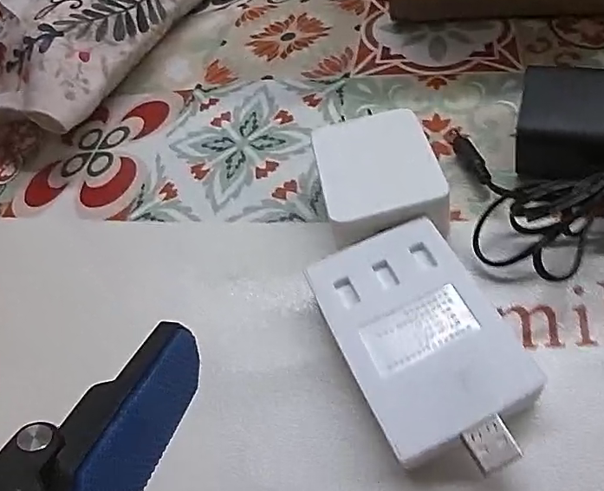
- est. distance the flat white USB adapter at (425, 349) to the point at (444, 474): 0.039 m
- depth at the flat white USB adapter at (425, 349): 0.150 m
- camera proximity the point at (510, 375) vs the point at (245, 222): the point at (510, 375)
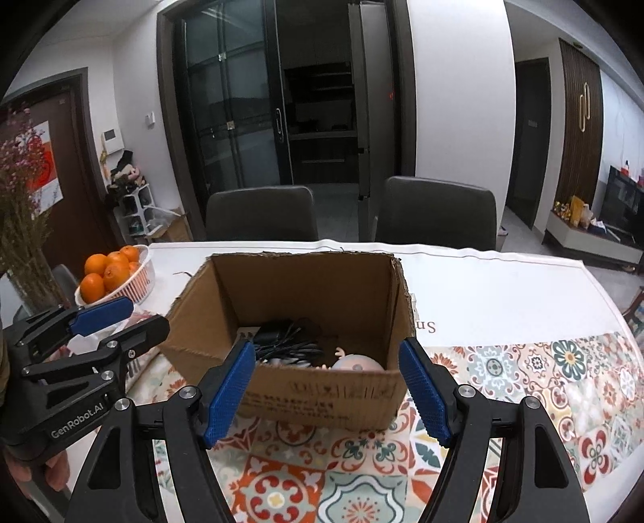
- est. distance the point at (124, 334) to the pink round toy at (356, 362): 0.234 m
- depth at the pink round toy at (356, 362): 0.271 m
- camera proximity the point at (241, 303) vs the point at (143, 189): the point at (241, 303)
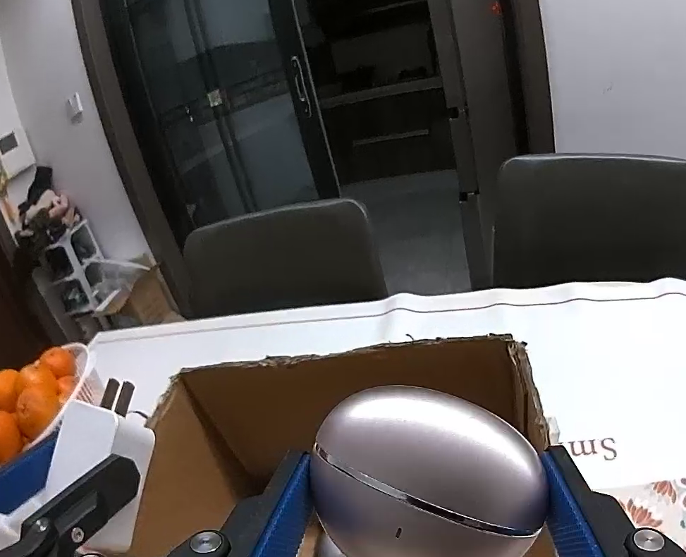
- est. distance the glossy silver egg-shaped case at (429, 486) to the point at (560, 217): 0.641 m
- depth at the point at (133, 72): 1.437 m
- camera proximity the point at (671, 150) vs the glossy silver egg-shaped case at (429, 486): the glossy silver egg-shaped case at (429, 486)
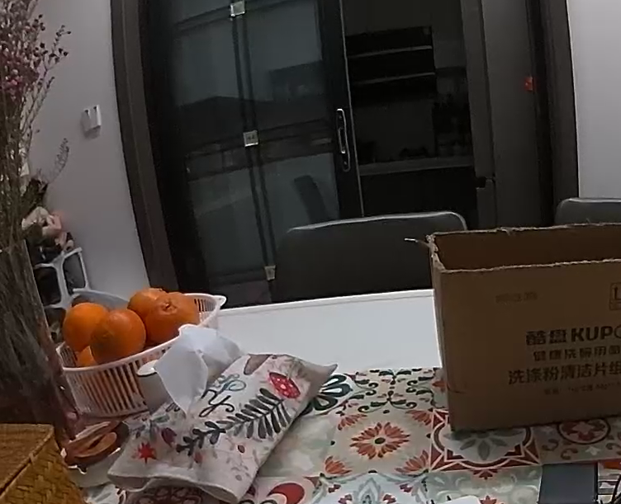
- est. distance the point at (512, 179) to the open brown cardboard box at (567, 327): 1.495 m
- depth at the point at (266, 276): 1.945 m
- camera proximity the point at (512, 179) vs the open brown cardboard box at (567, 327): the open brown cardboard box at (567, 327)
